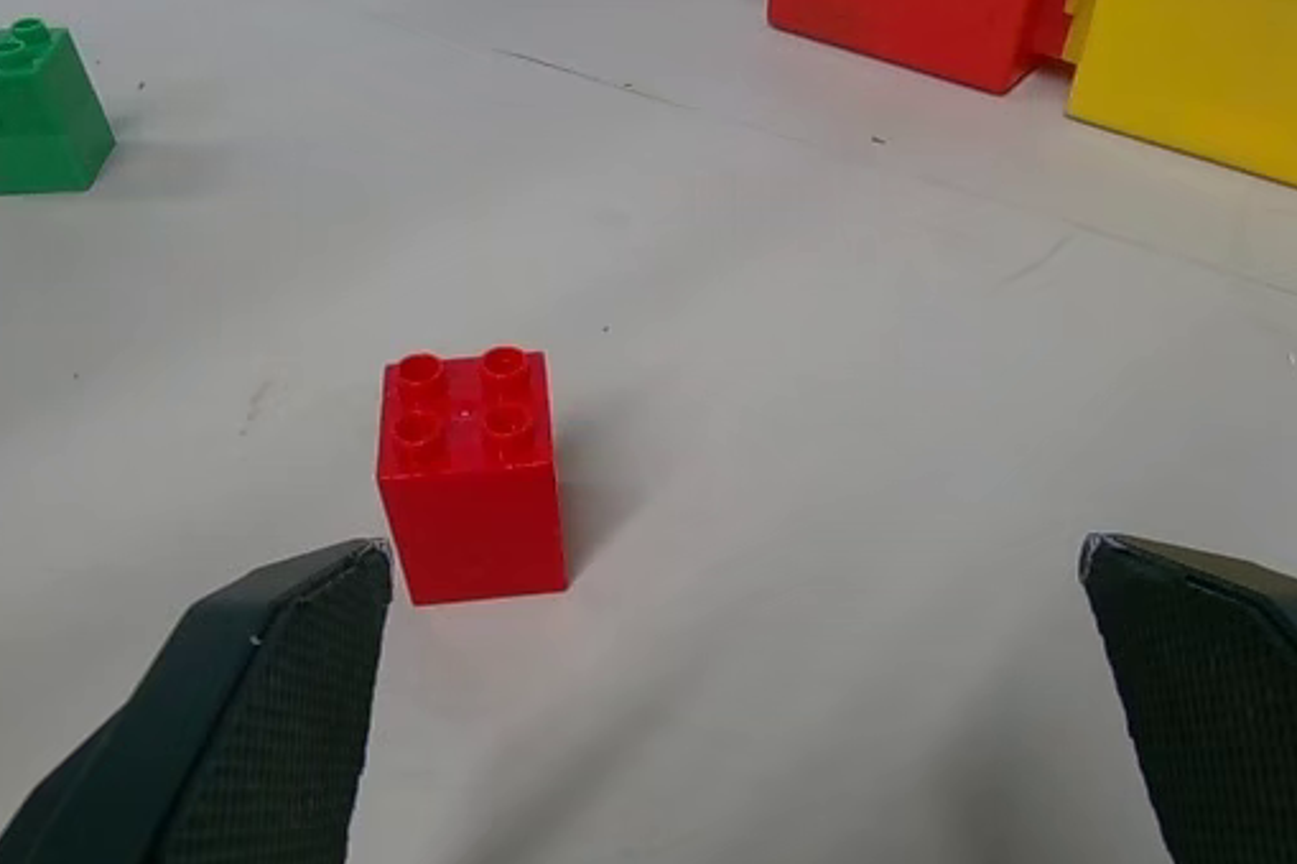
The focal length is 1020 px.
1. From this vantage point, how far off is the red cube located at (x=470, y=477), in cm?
Approximately 16.5 centimeters
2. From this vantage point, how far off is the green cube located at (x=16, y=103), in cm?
Approximately 27.2 centimeters
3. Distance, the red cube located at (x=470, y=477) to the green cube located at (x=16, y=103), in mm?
Approximately 204 millimeters
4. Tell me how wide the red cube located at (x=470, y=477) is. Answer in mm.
Approximately 28 millimeters
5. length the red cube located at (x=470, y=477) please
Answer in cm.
Approximately 4.3 centimeters
